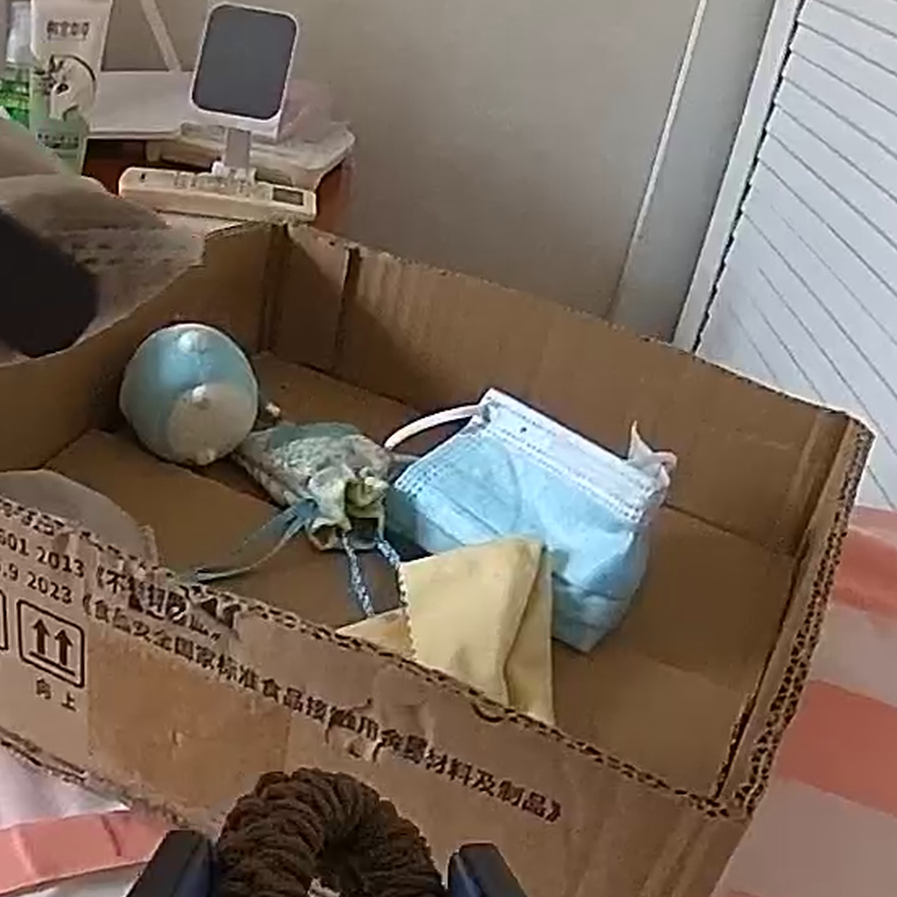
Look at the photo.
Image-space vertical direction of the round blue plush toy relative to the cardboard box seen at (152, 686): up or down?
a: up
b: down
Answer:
a
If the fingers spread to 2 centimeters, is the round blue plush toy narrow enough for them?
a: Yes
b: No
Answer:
b
